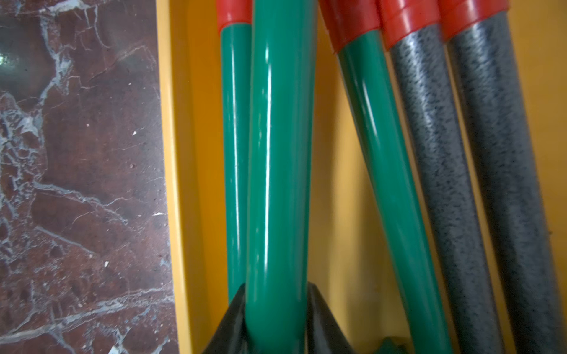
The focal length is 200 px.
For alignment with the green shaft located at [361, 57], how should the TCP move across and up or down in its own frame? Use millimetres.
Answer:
40 mm to the right; 94 mm up
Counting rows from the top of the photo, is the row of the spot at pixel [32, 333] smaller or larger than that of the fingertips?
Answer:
larger
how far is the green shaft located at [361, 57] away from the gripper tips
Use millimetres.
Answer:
~113 mm
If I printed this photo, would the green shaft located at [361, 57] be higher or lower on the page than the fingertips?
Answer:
higher
